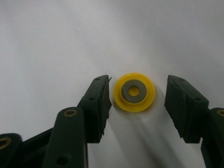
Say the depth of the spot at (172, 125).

100 mm.

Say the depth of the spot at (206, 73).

108 mm.

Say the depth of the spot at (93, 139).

77 mm.

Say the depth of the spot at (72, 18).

152 mm.

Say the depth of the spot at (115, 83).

119 mm.

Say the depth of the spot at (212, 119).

60 mm.

